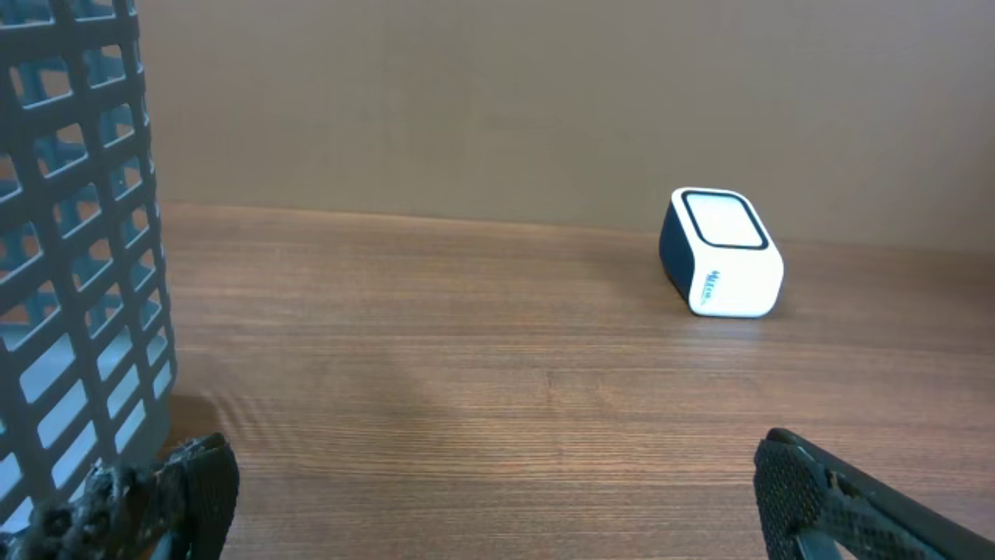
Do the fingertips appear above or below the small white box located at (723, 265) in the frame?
below
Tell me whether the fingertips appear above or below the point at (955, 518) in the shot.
above
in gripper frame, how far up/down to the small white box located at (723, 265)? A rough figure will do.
0.12 m down
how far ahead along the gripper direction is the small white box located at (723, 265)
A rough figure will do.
about 0.35 m
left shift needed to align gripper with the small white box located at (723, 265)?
no
